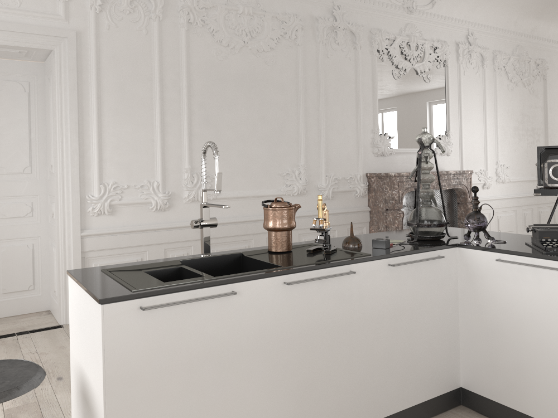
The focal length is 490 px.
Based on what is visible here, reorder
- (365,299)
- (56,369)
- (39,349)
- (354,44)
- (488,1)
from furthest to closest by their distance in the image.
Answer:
(488,1)
(354,44)
(39,349)
(56,369)
(365,299)

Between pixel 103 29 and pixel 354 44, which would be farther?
pixel 354 44

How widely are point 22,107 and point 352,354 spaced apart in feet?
12.9

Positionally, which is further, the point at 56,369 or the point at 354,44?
the point at 354,44

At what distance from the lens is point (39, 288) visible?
15.8ft

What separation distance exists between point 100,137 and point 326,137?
2625 millimetres

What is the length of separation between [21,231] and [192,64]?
2304 millimetres

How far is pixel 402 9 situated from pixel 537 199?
162 inches

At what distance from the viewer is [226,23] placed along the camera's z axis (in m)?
5.09

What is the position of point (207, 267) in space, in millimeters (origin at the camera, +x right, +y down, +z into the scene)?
(-356, 290, 2478)

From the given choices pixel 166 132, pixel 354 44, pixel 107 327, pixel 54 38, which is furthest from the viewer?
pixel 354 44

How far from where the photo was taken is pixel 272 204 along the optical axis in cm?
260

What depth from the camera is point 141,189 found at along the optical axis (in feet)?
15.4

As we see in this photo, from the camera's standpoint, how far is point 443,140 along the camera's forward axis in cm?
699

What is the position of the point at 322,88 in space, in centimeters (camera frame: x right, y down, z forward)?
(52, -143, 578)

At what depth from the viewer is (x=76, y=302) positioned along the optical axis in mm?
2094

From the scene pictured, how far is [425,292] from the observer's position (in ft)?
8.52

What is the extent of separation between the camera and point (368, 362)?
7.88ft

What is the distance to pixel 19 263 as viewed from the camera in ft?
15.4

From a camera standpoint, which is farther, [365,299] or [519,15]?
[519,15]

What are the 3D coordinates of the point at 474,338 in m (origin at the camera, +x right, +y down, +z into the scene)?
(1.03, 0.68, 2.68)

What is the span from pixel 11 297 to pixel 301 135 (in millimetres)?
3373

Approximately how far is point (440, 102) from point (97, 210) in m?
4.92
